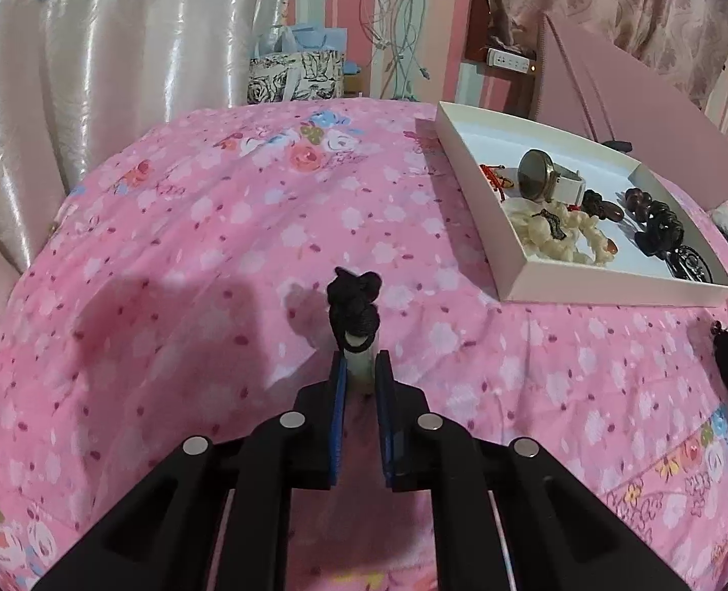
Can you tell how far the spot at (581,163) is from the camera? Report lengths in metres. 0.306 metres
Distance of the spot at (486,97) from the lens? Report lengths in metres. 0.866 metres
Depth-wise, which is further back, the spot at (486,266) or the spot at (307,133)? the spot at (307,133)
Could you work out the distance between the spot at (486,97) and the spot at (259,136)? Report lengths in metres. 0.973 metres
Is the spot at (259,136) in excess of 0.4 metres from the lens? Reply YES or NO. NO
